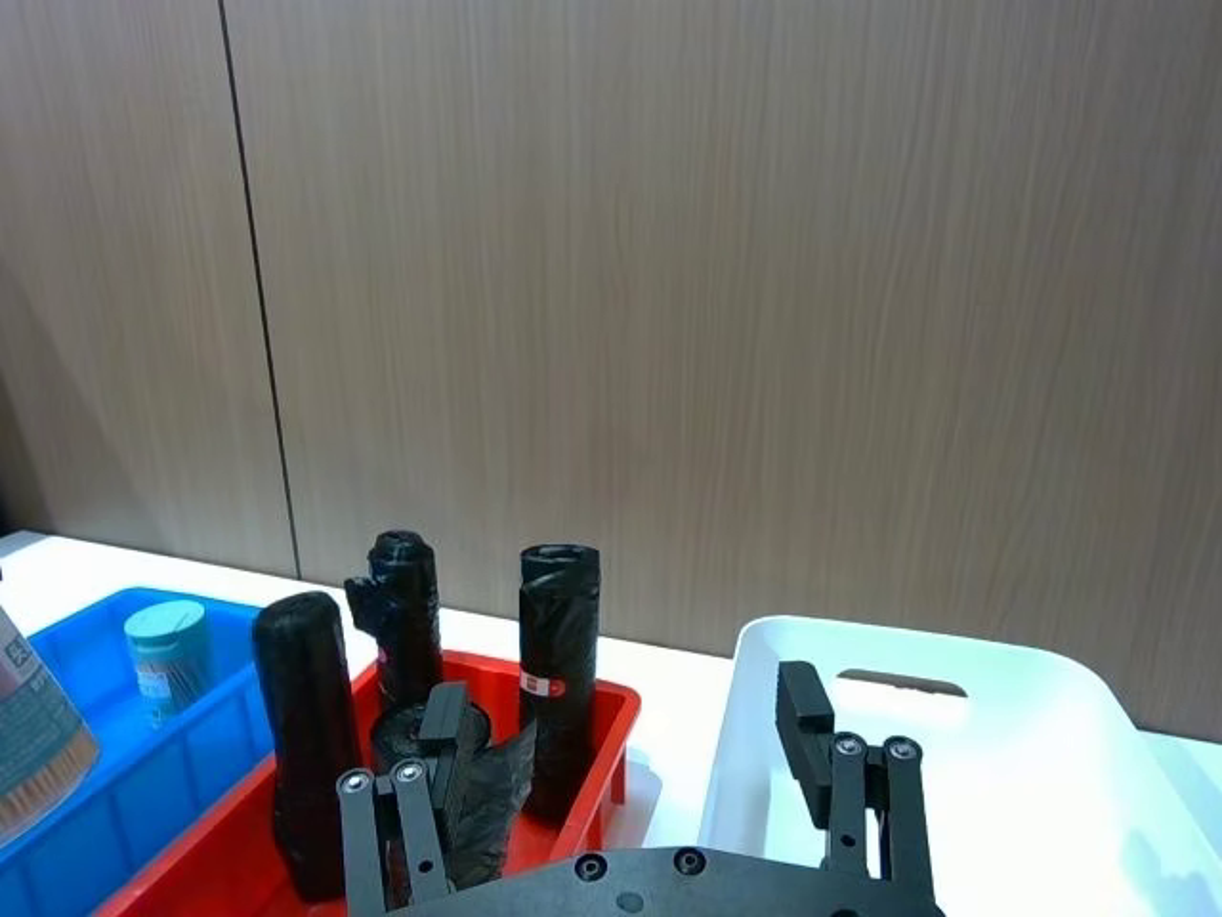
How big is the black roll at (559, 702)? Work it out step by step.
Real size ≈ 16.2 cm
Opposite edges: (559, 545), (559, 818)
Apparent size = 818 - 545 = 273 px
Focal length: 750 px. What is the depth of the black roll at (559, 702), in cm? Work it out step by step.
Distance from the camera = focal length × real size / apparent size = 750 × 16.2 / 273 = 44.5 cm
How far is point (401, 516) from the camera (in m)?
0.69
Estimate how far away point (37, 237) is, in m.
0.72
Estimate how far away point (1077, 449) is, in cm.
49.9
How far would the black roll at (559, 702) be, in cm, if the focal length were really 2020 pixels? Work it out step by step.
Distance from the camera = focal length × real size / apparent size = 2020 × 16.2 / 273 = 119.9 cm
